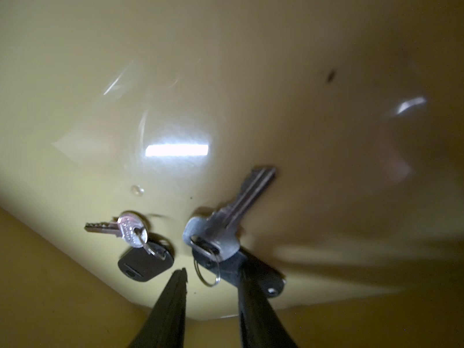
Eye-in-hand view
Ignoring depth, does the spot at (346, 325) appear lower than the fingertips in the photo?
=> Yes
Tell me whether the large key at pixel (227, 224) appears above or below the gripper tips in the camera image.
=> Above
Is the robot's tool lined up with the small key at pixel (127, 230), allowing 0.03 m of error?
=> No
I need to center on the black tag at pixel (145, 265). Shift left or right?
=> Left
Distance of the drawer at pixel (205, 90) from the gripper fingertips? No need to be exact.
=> 8 cm
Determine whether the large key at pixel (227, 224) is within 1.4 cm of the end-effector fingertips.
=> No
